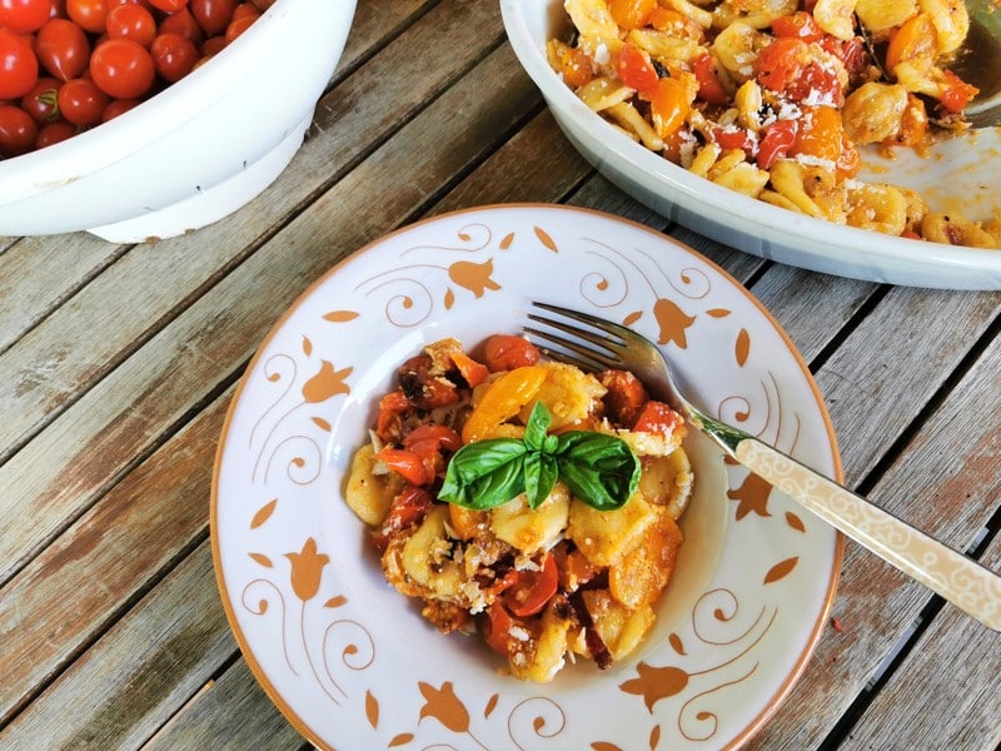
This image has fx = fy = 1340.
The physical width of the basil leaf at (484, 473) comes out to 2.3 cm.
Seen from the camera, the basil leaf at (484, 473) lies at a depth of 45.5 cm.
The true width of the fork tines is 2.0 cm.
